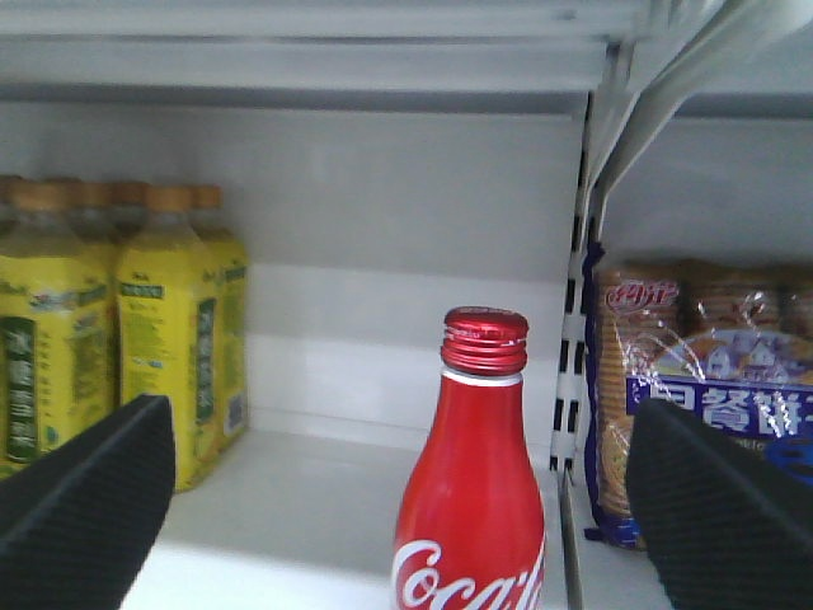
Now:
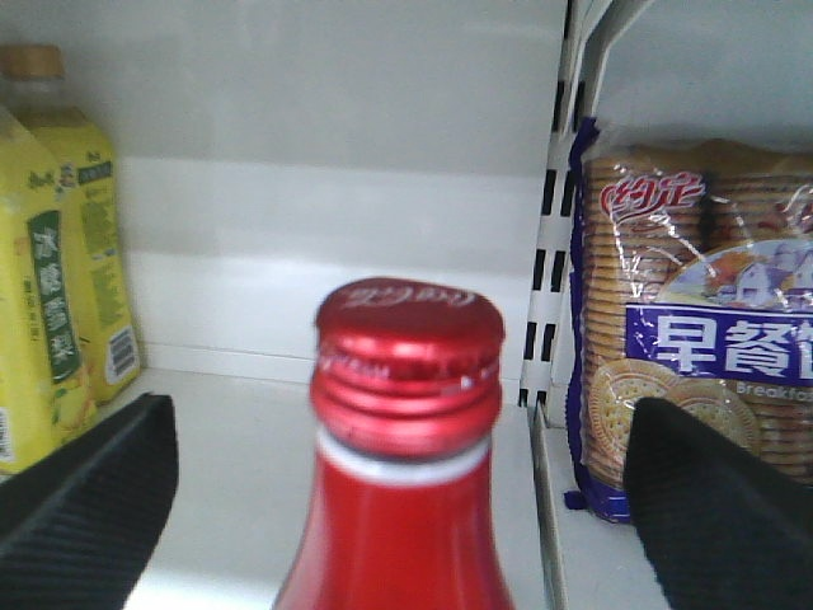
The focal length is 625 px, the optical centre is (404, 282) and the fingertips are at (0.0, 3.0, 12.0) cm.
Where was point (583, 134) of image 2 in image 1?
[592, 253]
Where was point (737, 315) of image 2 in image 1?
[709, 384]
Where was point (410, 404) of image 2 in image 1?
[487, 349]
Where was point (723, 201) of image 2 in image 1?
[693, 301]
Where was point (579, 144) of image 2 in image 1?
[590, 260]
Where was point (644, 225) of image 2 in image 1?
[638, 318]
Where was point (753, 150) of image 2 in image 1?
[715, 266]
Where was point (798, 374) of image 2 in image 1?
[757, 429]
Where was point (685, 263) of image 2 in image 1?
[668, 346]
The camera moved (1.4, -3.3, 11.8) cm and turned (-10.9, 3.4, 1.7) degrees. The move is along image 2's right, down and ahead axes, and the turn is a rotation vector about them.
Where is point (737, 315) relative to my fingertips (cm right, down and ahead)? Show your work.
In image 1: (709, 384)
Lens distortion: small
Corrected for the turn = (709, 384) rotated by (10.9, -3.4, -1.7) degrees = (662, 255)
Disparity in x = 662 - 737 = -75 px
Pixels from centre = 662 - 404 = 258 px
Depth = (focal length × move right - pixels from centre × move ahead) / disparity = (625 × 1.4 - 258 × 11.8) / (-75) = (875 - 3044.4) / (-75) = -2169.4 / (-75) = 28.9 cm
Right of the camera = (x - centre x) × depth / focal length = (737 - 404) × 28.9 / 625 = 15.4 cm
Down from the camera = (y - centre y) × depth / focal length = (315 - 282) × 28.9 / 625 = 1.5 cm
From the fingertips = (right, down, depth) - fingertips = (15.4, 1.5, 28.9) - (0.0, 3.0, 12.0) = (15.4, -1.5, 16.9) cm
Between the fingers? no
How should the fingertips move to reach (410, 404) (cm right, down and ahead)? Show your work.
In image 1: (487, 349)
Lens distortion: small
Corrected for the turn = (487, 349) rotated by (10.9, -3.4, -1.7) degrees = (449, 228)
Disparity in y = 228 - 404 = -176 px
Pixels from centre = 228 - 282 = -54 px
Depth = (focal length × move down - pixels from centre × move ahead) / disparity = (625 × (-3.3) - (-54) × 11.8) / (-176) = (-2062.5 - (-637.2)) / (-176) = -1425.3 / (-176) = 8.1 cm
Right of the camera = (x - centre x) × depth / focal length = (410 - 404) × 8.1 / 625 = 0.1 cm
Down from the camera = (y - centre y) × depth / focal length = (404 - 282) × 8.1 / 625 = 1.6 cm
From the fingertips = (right, down, depth) - fingertips = (0.1, 1.6, 8.1) - (0.0, 3.0, 12.0) = (0.1, -1.4, -3.9) cm
Between the fingers? no
